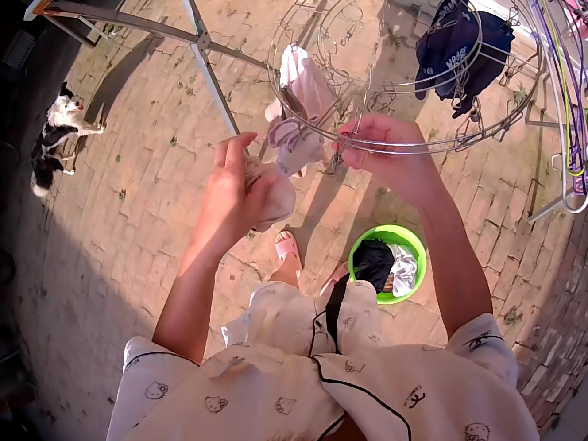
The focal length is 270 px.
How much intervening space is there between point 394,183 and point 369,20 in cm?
161.7

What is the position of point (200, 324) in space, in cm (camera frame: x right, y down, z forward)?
(-11.5, 12.9, 30.4)

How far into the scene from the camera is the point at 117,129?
1664 mm

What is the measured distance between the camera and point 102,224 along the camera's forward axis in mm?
1636

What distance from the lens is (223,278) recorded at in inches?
56.28

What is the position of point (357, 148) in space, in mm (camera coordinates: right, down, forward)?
(62, -70, 253)

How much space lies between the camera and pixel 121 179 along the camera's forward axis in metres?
1.620

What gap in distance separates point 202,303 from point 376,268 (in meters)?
1.027

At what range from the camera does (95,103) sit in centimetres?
171.1

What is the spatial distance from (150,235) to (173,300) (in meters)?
1.564

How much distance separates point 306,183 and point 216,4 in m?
1.587

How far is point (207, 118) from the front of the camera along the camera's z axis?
1.504 m

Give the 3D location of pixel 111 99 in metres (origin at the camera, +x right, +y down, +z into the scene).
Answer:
(-1.514, -0.957, 1.679)

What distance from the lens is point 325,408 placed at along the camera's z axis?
7.72 inches

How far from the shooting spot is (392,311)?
124.6 centimetres

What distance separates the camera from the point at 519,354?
3.363 ft

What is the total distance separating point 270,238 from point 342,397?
123.2 cm
